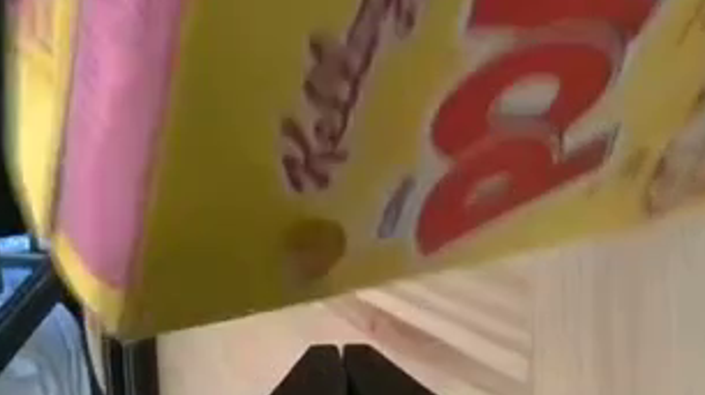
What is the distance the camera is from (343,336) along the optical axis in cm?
34.4

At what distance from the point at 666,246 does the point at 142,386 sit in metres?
0.468

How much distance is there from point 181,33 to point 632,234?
0.135m

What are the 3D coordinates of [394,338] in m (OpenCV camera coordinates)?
(0.017, 0.059, 0.314)

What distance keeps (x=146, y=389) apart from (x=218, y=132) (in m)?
0.530

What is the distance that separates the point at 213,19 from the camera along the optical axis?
0.203 feet

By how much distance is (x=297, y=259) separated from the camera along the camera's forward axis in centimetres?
8.7

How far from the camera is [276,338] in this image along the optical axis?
1.299 ft

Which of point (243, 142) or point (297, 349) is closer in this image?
point (243, 142)

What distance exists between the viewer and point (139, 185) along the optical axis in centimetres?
6.8

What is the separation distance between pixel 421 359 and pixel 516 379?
0.157ft

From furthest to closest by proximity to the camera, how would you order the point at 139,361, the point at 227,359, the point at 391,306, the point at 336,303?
the point at 139,361
the point at 227,359
the point at 336,303
the point at 391,306

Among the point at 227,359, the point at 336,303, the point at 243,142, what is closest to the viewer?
the point at 243,142

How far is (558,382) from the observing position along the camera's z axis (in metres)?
0.195

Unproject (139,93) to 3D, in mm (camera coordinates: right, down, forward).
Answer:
(-18, -9, 63)

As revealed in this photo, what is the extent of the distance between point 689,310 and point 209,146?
0.420 ft

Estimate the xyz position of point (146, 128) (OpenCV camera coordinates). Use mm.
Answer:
(-18, -6, 65)

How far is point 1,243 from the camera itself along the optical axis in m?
0.748

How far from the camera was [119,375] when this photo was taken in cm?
57.9

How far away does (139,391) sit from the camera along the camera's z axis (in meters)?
0.553

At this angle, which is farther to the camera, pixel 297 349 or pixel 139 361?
pixel 139 361
